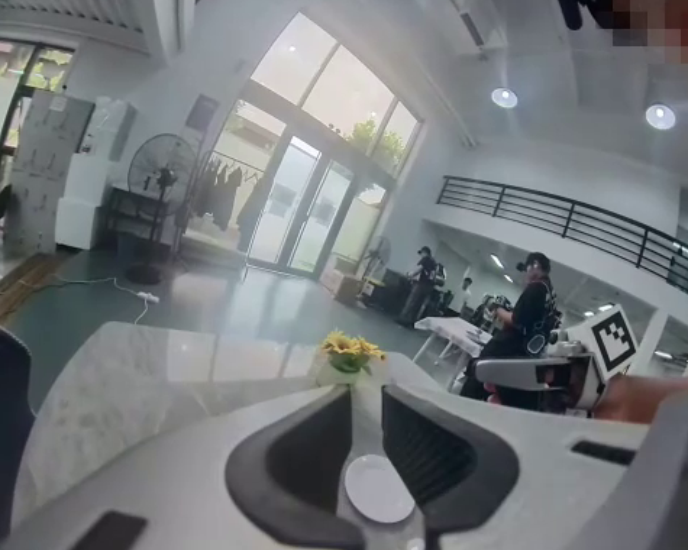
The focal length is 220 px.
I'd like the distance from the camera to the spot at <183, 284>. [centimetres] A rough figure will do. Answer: 218
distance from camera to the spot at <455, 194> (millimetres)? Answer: 4773
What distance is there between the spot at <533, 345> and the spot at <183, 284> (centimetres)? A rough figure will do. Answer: 333
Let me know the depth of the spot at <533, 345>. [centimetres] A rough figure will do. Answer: 118
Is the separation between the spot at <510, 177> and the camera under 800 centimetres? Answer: yes
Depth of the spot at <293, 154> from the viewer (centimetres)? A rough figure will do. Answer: 334
